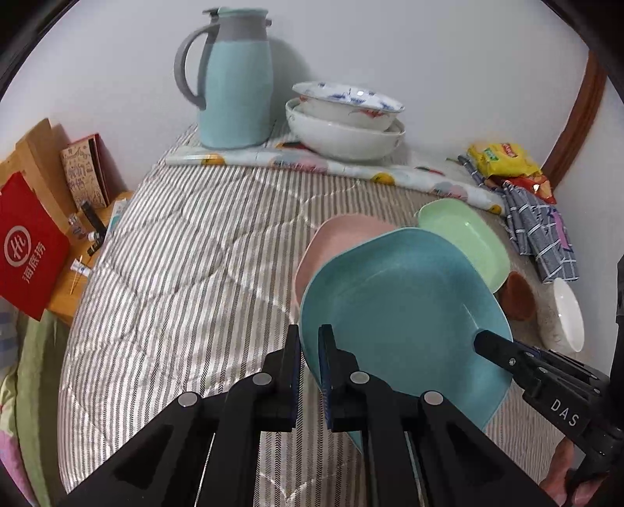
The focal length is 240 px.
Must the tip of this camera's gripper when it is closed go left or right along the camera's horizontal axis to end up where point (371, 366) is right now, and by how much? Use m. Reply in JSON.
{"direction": "right", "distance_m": 0.040}

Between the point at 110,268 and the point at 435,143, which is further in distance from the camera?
the point at 435,143

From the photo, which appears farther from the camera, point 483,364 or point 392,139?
point 392,139

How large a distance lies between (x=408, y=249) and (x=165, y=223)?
26.2cm

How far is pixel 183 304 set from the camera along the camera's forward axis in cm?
20.1

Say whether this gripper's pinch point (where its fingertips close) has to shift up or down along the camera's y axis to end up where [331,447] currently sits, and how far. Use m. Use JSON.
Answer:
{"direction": "down", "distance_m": 0.103}

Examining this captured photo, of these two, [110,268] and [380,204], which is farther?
[380,204]

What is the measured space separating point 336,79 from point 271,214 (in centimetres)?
32.5

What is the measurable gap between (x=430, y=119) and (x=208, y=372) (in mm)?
589

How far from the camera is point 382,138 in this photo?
27.6 centimetres

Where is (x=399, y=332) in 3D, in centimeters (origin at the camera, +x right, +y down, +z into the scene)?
(6.3, 4.2, 15.2)

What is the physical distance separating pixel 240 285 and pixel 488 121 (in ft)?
2.09

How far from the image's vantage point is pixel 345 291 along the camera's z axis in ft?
0.51

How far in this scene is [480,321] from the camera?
14.9cm

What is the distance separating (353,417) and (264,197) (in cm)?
27.0

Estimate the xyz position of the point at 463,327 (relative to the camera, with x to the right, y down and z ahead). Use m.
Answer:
(0.120, 0.044, 0.154)

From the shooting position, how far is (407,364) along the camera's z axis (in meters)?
0.14

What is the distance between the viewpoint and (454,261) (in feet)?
0.52

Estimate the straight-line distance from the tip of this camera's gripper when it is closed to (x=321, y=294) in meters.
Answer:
0.03

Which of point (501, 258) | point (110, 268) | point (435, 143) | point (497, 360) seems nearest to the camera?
point (497, 360)

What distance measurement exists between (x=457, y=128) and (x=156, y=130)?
69.5 cm

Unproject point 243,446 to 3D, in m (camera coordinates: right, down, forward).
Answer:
(-0.017, 0.045, 0.048)

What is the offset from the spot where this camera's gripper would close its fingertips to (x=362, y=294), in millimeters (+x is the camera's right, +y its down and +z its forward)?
(37, -19, 29)

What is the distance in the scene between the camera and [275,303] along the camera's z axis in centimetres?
21.5

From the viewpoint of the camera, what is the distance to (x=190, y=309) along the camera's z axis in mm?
199

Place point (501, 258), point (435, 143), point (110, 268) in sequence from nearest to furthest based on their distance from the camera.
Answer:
point (110, 268), point (501, 258), point (435, 143)

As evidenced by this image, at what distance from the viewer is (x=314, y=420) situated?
0.16 metres
